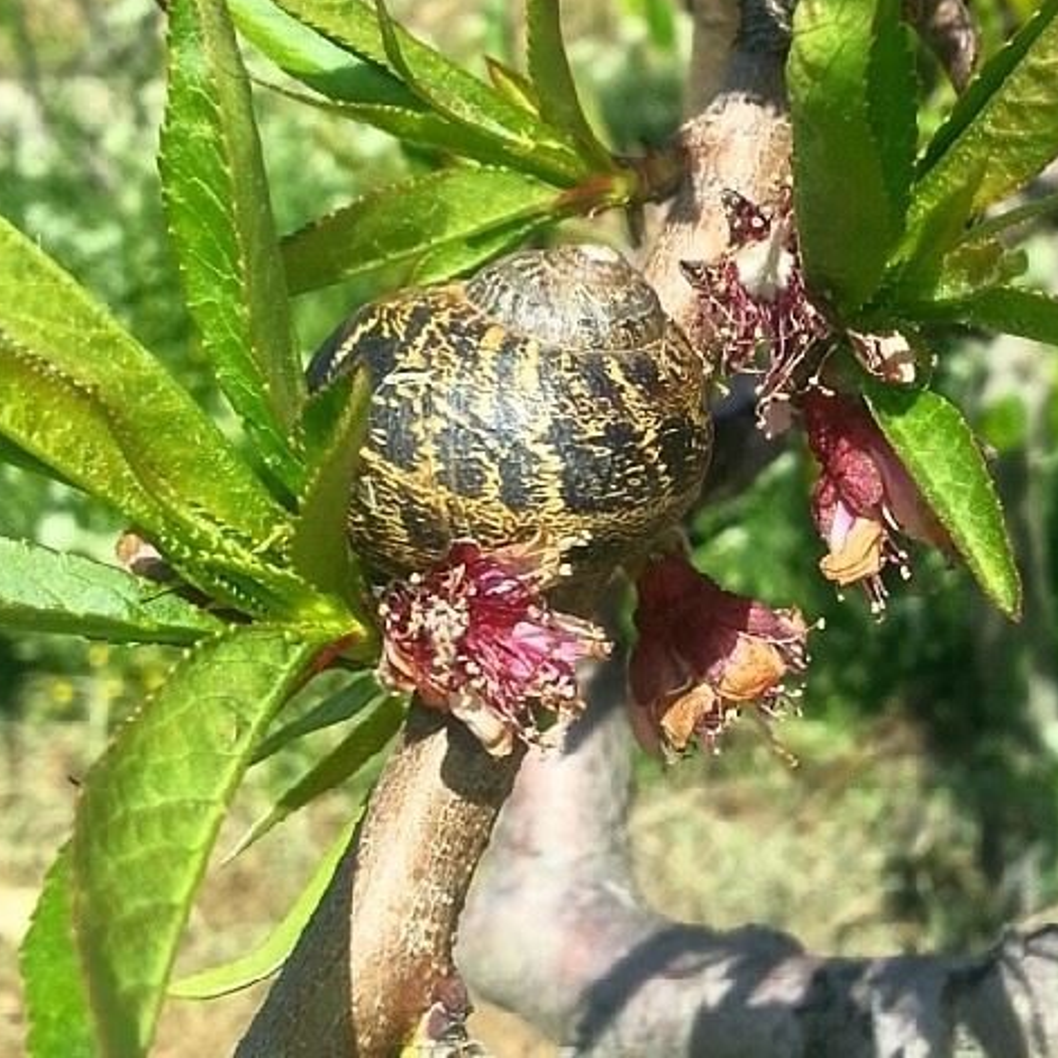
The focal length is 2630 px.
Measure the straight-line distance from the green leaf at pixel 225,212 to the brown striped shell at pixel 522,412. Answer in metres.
0.027 metres.
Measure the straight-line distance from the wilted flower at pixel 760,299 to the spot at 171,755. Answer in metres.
0.064 metres.
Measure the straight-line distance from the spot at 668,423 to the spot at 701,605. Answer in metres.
0.029 metres.
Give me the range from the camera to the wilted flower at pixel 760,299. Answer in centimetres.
21.3 centimetres.
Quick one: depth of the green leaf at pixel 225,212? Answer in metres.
0.199 metres.
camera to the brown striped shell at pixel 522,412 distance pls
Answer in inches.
7.9 inches.
